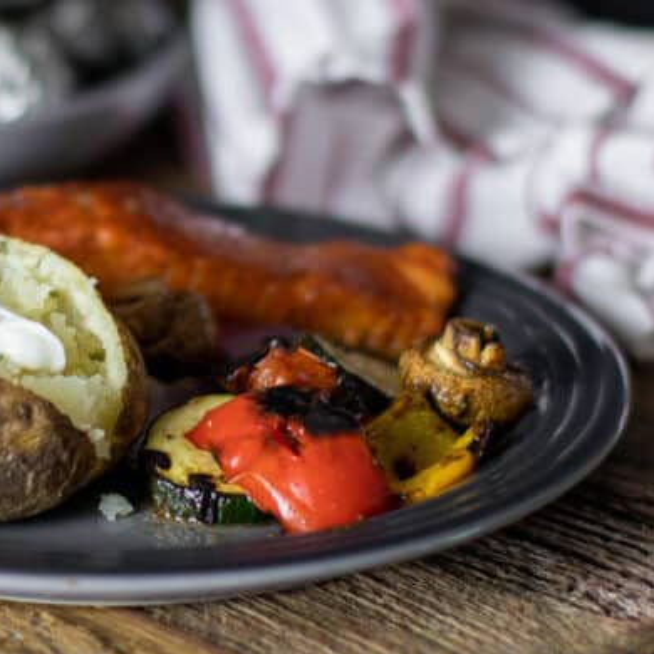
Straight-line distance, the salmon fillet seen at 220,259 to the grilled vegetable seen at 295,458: 128 mm.
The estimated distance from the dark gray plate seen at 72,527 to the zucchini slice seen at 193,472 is 33 mm.
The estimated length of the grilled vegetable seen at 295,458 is 51 mm.
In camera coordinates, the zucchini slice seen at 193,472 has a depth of 504 mm.
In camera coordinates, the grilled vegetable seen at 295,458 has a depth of 496 mm.
